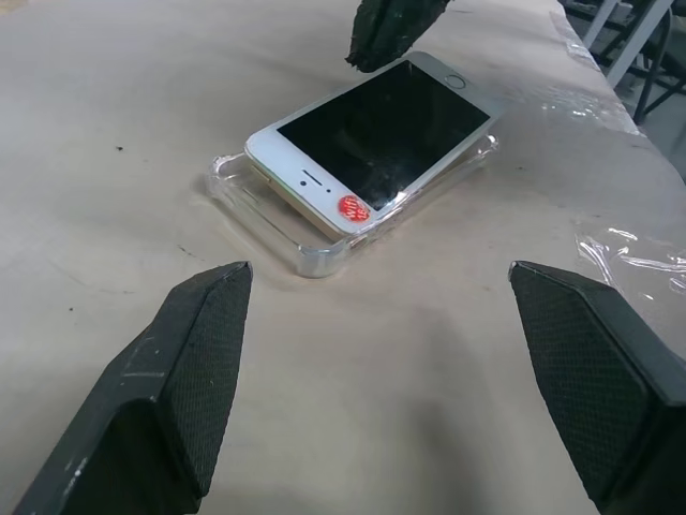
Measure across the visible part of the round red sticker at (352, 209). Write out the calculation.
Real size ~ 1.1 cm
Edges: (341, 198), (364, 221)
Size in the image = sqrt((364 - 341)**2 + (221 - 198)**2) = 33 px
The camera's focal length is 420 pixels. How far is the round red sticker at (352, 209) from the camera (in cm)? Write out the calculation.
Distance from the camera = focal length * real size / size in the image = 420 * 1.1 / 33 = 14.0 cm
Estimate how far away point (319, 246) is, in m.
0.138
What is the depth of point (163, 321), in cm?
6.8
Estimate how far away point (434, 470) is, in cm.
9.6
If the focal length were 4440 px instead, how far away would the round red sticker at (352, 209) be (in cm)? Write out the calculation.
Distance from the camera = focal length * real size / size in the image = 4440 * 1.1 / 33 = 148.0 cm
